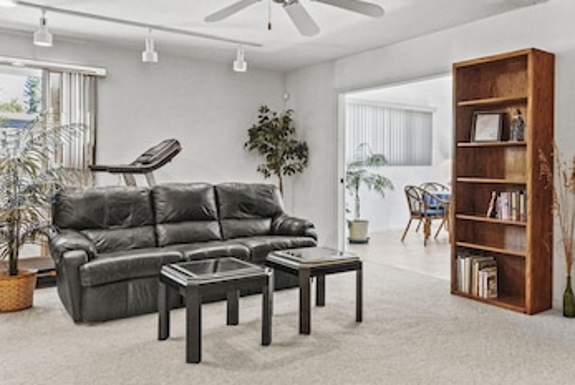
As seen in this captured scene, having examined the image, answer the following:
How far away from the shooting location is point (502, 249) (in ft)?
13.7

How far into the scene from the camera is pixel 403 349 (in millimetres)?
3152

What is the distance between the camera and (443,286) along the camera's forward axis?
189 inches

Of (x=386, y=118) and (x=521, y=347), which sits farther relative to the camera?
(x=386, y=118)

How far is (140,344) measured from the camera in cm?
338

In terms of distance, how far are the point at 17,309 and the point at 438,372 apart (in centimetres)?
318

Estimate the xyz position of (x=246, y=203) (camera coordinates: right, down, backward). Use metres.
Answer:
(-0.40, 0.10, -5.23)

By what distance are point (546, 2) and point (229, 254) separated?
332 cm

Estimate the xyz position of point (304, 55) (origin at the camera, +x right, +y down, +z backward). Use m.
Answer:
(0.22, -1.69, -6.21)

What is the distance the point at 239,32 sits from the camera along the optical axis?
518 cm

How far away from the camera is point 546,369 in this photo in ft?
9.17

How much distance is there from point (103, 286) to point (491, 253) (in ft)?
10.6

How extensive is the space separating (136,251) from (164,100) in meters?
2.73

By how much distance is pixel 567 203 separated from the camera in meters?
3.84

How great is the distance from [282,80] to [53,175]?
3701 mm

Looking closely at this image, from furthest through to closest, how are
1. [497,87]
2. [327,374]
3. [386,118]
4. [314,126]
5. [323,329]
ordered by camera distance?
[386,118] → [314,126] → [497,87] → [323,329] → [327,374]

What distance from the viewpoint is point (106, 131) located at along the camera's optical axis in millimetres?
6080

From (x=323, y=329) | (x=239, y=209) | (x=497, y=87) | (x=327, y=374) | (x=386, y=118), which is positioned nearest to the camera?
(x=327, y=374)

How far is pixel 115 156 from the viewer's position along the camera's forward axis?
6.15m

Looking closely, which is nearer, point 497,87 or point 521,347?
point 521,347

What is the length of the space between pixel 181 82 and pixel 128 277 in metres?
3.29

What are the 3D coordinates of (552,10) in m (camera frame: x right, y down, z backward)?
(2.13, -1.46, -3.83)

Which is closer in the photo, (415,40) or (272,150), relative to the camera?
(415,40)
